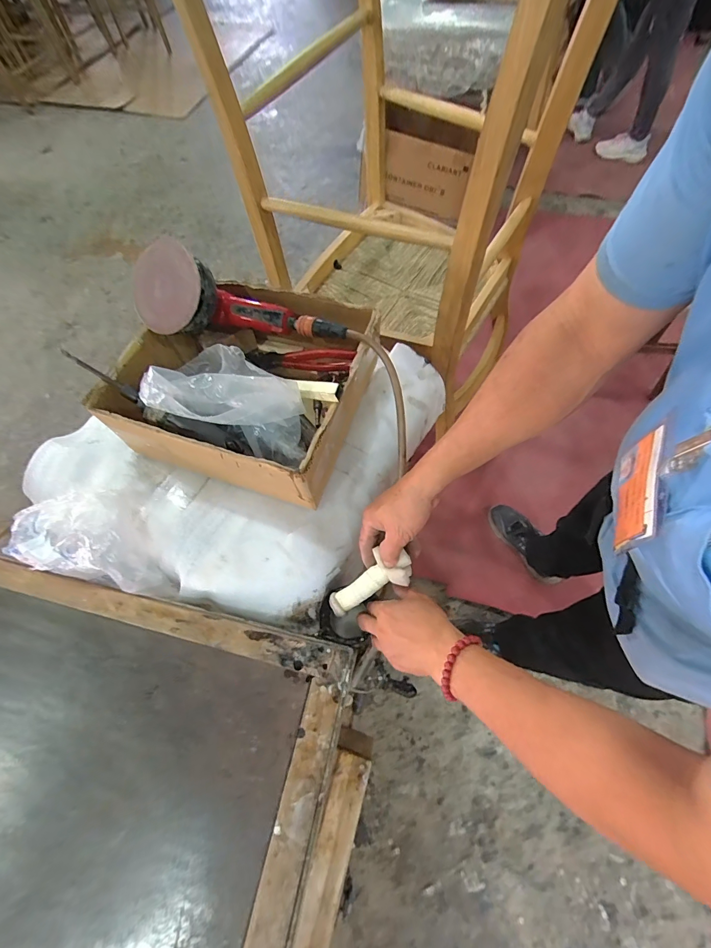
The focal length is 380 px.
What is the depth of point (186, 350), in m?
0.47
